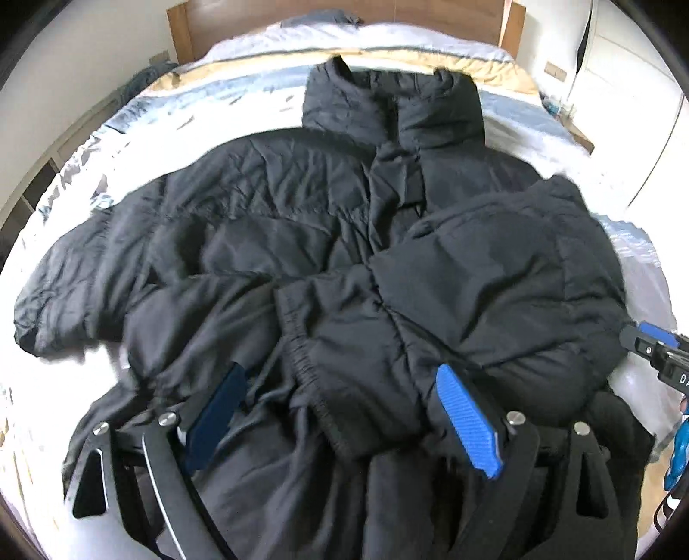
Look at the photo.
more distant: the spot at 178,178 or the spot at 479,416: The spot at 178,178.
range to the spot at 240,362: 5.5 in.
the spot at 305,372 camera depth: 5.6 in.
the spot at 489,145 z-depth: 14.1 in.
the spot at 409,377 → the spot at 178,178 length: 12.5 in.
camera depth of the spot at 382,140: 11.6 in.
